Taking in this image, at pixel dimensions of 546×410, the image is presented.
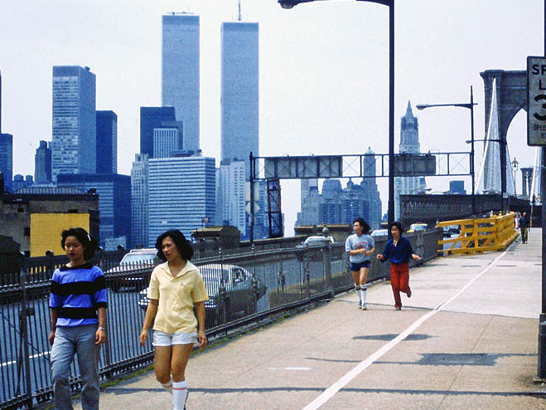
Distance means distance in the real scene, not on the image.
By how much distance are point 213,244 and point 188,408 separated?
38409 mm

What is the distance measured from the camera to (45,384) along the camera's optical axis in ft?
34.9

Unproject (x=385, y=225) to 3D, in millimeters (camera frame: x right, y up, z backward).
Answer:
(6889, -1242, -59288)

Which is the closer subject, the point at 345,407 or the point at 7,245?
the point at 345,407

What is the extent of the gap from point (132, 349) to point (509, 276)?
59.2ft

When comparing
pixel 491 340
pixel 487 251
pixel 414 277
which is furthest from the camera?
pixel 487 251

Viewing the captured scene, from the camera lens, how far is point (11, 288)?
9.54 m

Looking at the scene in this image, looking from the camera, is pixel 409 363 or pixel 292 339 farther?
pixel 292 339

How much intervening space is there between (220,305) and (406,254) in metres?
4.92

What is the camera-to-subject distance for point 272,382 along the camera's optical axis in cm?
1087

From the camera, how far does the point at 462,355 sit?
12772mm

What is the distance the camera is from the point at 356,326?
16102 mm

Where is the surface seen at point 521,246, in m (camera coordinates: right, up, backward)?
(12.47, -2.10, -48.61)

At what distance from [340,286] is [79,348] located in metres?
14.6

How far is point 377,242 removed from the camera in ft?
88.2

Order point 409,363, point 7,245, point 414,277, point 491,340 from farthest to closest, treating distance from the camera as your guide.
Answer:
1. point 7,245
2. point 414,277
3. point 491,340
4. point 409,363

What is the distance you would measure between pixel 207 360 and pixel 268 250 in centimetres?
527

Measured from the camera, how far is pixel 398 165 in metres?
78.4

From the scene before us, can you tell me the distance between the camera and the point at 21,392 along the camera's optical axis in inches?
381

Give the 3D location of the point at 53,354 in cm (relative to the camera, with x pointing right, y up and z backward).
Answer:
(-191, -130, -842)

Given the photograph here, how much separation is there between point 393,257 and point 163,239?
10657mm

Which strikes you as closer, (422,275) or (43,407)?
(43,407)

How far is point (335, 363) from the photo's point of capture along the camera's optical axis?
39.8 ft
